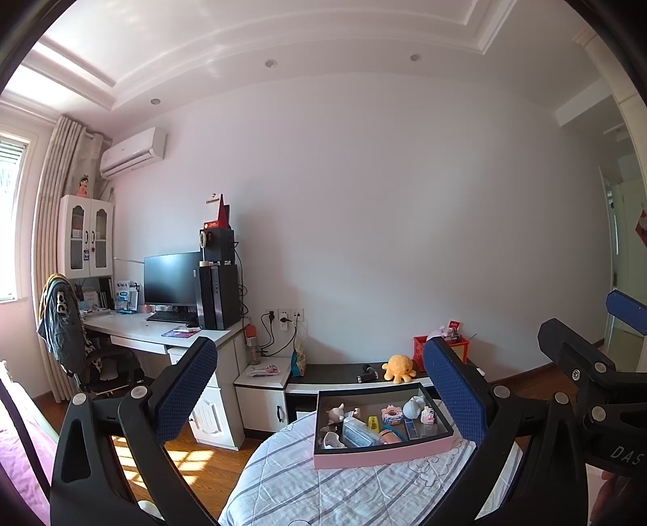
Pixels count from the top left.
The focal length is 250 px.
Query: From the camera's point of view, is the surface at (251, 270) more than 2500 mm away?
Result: no
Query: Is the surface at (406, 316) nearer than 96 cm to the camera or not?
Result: no
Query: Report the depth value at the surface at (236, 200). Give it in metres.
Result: Estimated at 1.644 m.
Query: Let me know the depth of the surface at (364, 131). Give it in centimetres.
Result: Estimated at 155.9 cm.
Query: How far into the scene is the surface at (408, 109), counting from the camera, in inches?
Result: Somewhere near 59.9 in.
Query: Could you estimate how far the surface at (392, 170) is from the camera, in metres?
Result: About 1.548 m.
